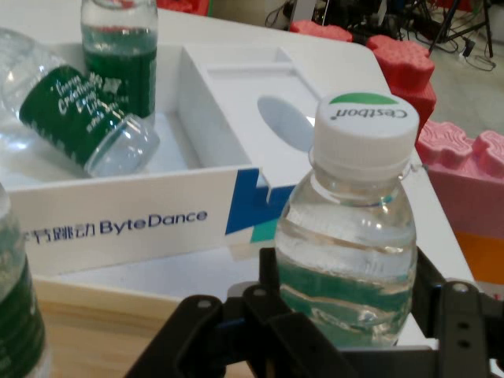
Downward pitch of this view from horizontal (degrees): 39°
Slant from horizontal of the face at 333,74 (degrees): 0°
